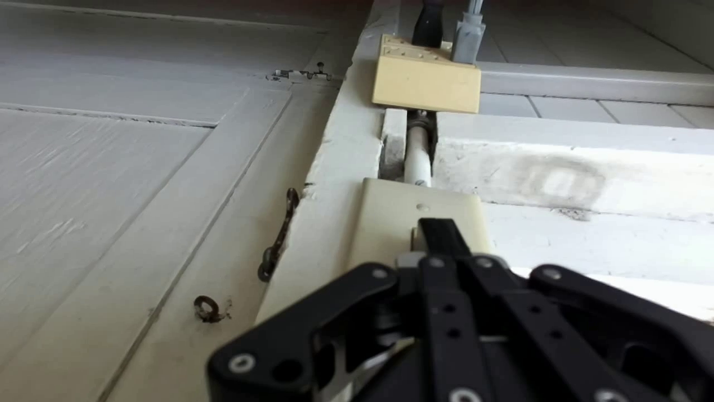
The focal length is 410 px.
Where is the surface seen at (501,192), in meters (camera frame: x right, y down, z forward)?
(0.105, -0.007, 0.305)

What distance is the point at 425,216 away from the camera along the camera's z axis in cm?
21.3

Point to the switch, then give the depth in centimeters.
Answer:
(384,223), 20.6 centimeters

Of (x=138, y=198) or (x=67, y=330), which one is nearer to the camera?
(x=67, y=330)

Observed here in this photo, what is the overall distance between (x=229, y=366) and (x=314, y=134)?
0.364 m

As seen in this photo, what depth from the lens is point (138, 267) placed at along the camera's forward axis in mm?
259

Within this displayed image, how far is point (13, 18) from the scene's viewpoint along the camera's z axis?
2.394ft

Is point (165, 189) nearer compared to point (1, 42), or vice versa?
point (165, 189)

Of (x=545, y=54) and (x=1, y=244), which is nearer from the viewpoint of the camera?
(x=1, y=244)

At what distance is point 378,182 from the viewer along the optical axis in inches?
9.23

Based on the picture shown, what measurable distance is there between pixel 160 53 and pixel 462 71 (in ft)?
1.617

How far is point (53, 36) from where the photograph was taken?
654 mm

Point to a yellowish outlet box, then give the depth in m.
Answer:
[426,84], 0.328 m

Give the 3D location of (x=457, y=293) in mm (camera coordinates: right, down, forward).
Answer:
(25, 23, 104)

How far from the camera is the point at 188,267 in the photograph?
0.266m

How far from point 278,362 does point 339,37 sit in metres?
0.740

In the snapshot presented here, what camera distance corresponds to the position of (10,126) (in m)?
0.408

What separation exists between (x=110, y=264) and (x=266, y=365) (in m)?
0.223

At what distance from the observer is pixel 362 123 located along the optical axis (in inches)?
12.41
